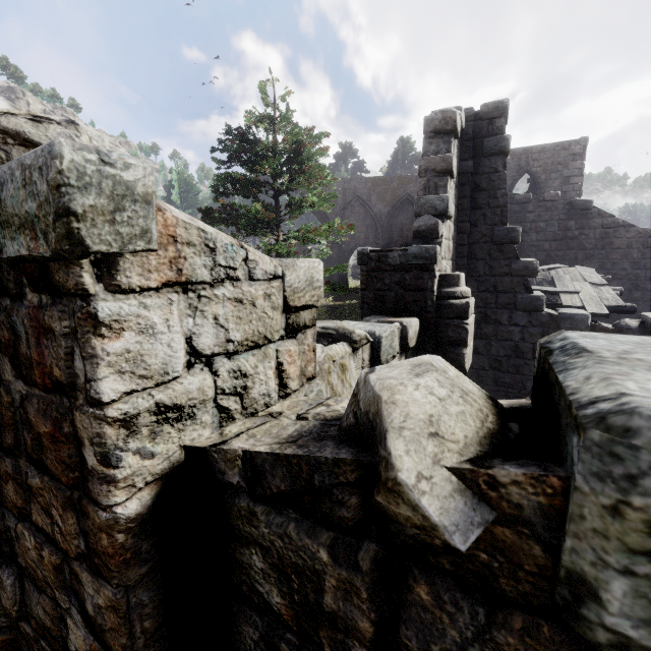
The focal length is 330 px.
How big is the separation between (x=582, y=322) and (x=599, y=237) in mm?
9875

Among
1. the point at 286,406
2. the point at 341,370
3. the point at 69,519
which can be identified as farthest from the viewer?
the point at 341,370

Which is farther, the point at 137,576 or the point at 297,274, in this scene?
the point at 297,274

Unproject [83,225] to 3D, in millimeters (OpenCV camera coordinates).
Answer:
(-657, -272, 885)

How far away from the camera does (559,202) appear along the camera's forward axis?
1575 centimetres

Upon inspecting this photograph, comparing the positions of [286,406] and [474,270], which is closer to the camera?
[286,406]

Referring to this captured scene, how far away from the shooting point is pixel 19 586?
1.62 m

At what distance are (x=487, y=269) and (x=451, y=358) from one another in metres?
5.35

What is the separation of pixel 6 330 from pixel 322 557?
1.37m

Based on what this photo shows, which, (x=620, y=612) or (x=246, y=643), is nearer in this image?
(x=620, y=612)

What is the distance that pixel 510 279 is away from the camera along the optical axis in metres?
9.28

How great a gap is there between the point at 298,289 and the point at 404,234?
27139mm

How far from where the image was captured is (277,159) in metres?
12.5

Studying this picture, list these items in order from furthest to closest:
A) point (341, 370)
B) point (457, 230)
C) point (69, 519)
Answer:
point (457, 230) > point (341, 370) > point (69, 519)

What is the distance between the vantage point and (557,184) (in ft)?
65.9

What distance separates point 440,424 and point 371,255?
16.6ft

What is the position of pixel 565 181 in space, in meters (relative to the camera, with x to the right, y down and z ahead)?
(14.67, -8.82, 19.94)

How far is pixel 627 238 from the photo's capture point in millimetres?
14828

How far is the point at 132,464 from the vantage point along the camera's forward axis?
108cm

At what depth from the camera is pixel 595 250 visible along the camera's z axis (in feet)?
50.5

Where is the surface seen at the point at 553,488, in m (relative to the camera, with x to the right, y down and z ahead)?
(0.46, 0.33, 0.66)

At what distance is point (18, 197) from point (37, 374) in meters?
0.58

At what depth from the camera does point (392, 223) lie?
26922 mm
